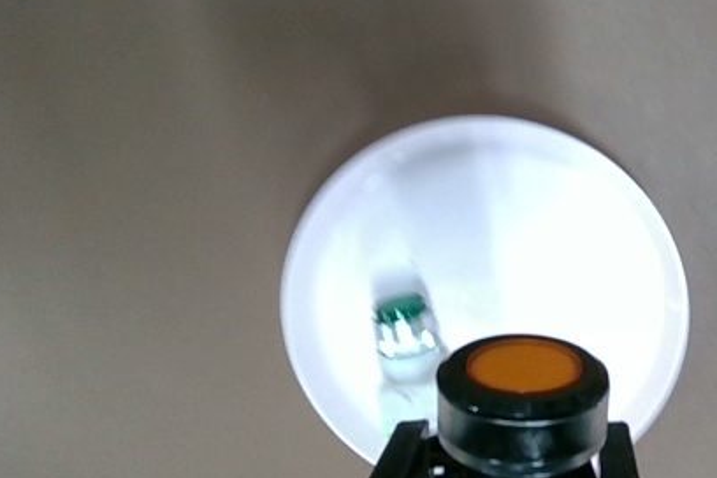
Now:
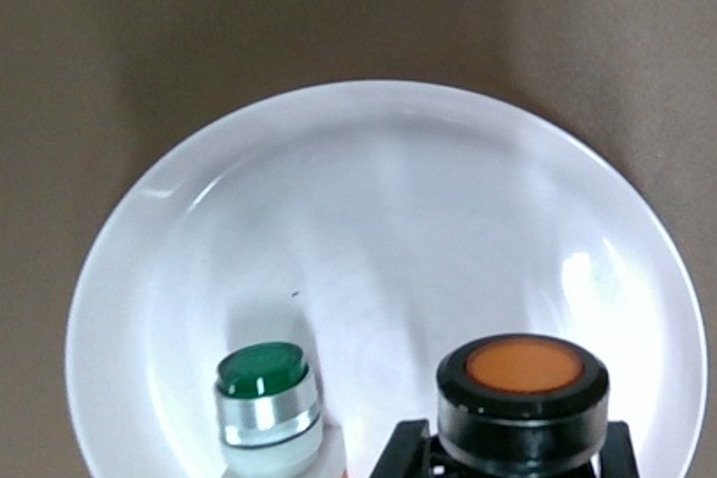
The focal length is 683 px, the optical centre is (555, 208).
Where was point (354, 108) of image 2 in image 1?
[448, 135]
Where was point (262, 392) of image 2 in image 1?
[404, 321]
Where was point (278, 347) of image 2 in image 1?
[409, 294]
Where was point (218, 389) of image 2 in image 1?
[374, 319]
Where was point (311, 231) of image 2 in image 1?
[425, 217]
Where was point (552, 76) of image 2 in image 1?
[573, 104]
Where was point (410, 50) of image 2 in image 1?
[480, 95]
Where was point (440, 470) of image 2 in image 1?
on the gripper
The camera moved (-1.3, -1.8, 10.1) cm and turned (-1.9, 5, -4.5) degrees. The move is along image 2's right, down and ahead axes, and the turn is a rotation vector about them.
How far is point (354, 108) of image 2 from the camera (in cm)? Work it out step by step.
In image 1: (448, 135)
Lens distortion: small
With the camera's turn undone = (448, 135) rotated by (1.9, -5, 4.5) degrees = (393, 100)
Shift in x = 393 - 354 = 39 px
Pixels from centre = 393 - 555 = -162 px
Depth = (focal length * move right - pixels from centre * move ahead) / shift = (683 * (-1.3) - (-162) * 10.1) / 39 = (-887.9 - (-1636.2)) / 39 = 748.3 / 39 = 19.2 cm
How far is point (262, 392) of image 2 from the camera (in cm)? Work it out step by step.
In image 1: (404, 321)
Lens distortion: small
With the camera's turn undone = (404, 321) rotated by (1.9, -5, 4.5) degrees = (333, 286)
Shift in y = 286 - 392 = -106 px
Pixels from centre = 286 - 208 = 78 px
Depth = (focal length * move down - pixels from centre * move ahead) / shift = (683 * (-1.8) - 78 * 10.1) / (-106) = (-1229.4 - 787.8) / (-106) = -2017.2 / (-106) = 19.0 cm
